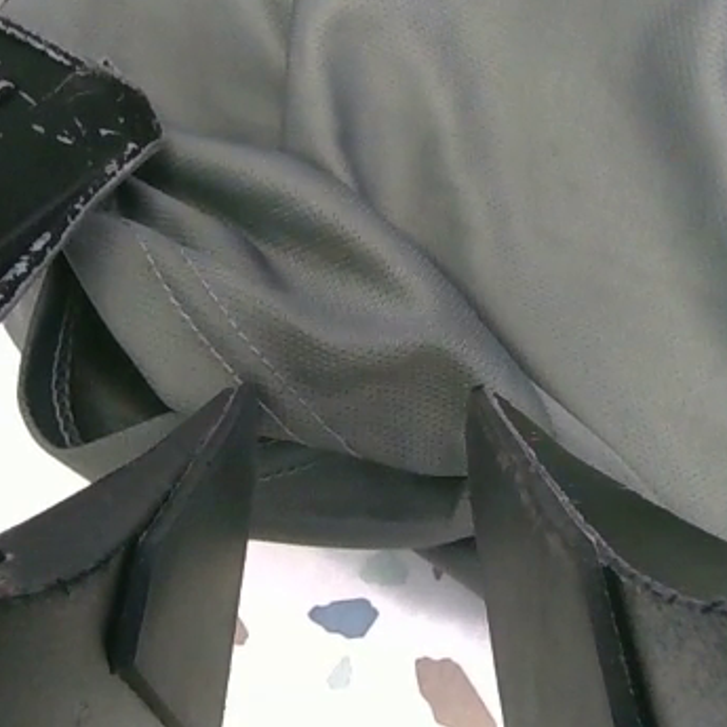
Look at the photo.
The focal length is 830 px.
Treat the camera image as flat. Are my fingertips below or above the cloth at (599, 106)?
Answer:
Below
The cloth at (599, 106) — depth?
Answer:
Approximately 18 cm
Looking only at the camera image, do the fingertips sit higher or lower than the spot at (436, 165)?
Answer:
Lower
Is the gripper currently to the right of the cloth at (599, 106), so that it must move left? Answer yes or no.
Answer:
No
